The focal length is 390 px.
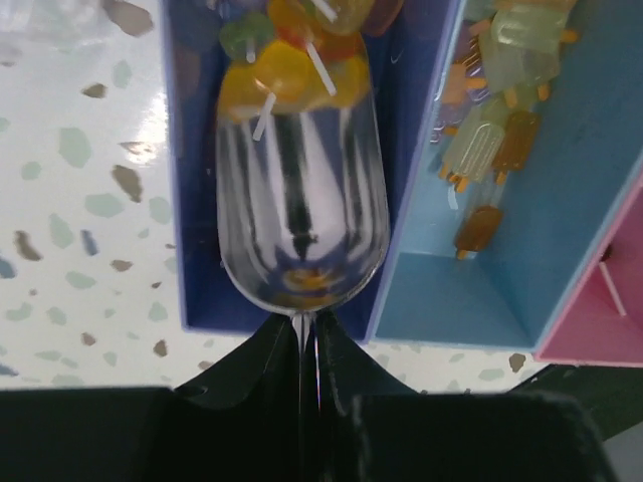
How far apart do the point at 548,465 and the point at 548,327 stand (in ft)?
0.510

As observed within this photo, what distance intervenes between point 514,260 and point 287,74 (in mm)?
138

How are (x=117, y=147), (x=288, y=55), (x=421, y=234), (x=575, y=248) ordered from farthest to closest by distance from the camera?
1. (x=421, y=234)
2. (x=117, y=147)
3. (x=575, y=248)
4. (x=288, y=55)

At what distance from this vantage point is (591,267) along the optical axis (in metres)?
0.147

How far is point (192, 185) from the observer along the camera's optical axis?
0.137 m

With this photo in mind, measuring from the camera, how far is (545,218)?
0.560 ft

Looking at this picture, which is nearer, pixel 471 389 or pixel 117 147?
pixel 117 147

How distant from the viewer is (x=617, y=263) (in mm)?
209

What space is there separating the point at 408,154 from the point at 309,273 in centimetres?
5.1

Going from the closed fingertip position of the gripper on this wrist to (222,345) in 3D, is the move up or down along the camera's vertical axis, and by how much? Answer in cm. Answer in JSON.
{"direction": "down", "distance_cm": 4.2}

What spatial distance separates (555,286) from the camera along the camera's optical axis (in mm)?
161

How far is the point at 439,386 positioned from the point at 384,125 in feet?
0.692

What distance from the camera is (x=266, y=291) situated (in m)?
0.121

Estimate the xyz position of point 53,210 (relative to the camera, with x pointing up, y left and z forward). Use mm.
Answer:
(18, 142, 200)

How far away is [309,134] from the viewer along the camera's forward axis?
0.123m

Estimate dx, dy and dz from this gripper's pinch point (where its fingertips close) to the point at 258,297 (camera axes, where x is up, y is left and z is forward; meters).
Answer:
(0.008, 0.013, -0.027)

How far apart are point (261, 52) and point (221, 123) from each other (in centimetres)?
2.6

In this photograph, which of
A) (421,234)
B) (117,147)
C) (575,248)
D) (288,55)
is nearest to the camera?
(288,55)

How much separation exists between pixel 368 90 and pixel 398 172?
29 millimetres

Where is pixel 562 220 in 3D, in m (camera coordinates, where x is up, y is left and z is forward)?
(0.010, -0.097, 0.160)

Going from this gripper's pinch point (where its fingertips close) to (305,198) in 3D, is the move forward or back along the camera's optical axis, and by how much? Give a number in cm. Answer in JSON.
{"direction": "back", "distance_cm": 2.7}

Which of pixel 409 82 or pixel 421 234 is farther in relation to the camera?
pixel 421 234

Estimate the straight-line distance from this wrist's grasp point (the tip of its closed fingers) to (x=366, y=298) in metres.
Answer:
0.024

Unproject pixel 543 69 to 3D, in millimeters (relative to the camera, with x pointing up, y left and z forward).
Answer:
(74, -91, 165)

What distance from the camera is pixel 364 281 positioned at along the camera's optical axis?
12.3 centimetres

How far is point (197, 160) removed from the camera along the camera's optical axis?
0.138 meters

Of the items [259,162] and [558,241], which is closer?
[259,162]
